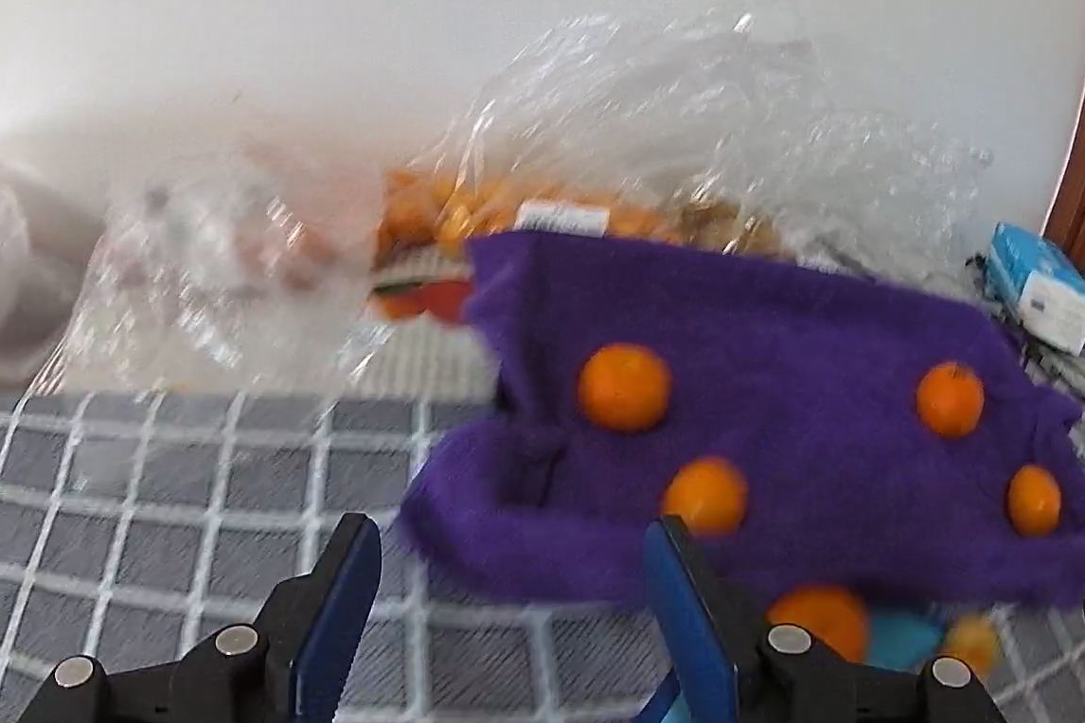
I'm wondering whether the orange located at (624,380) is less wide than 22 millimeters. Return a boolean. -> false
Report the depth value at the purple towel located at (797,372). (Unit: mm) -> 293 millimeters
